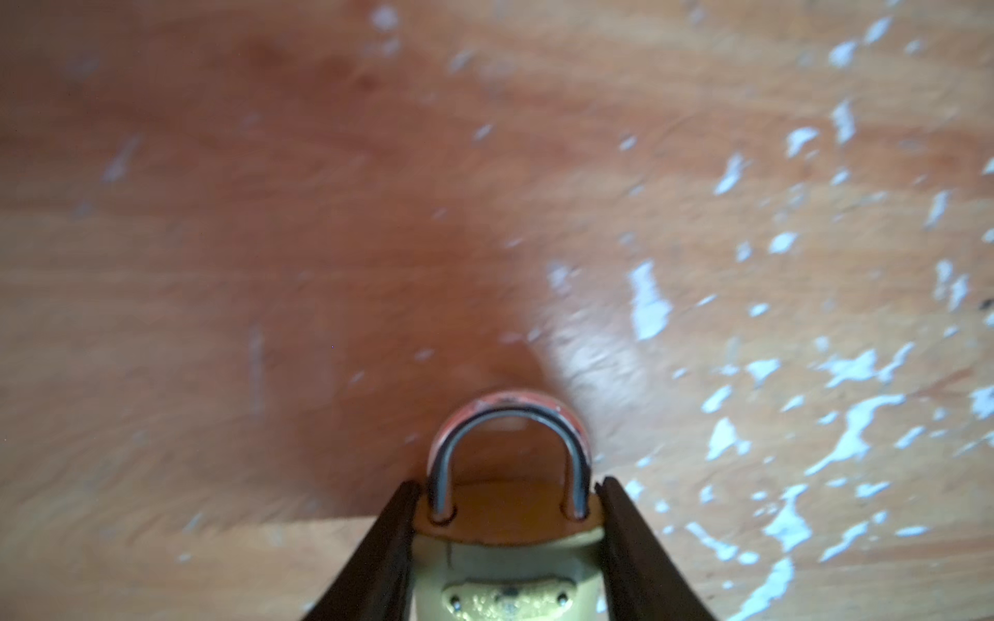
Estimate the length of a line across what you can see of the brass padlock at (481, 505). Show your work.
Real size ≈ 4.4 cm
Edges: (417, 505), (601, 505)
Size in the image = 601 - 417 = 184 px
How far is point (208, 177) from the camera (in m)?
0.064
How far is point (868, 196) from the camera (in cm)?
8.9
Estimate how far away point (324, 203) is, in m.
0.069
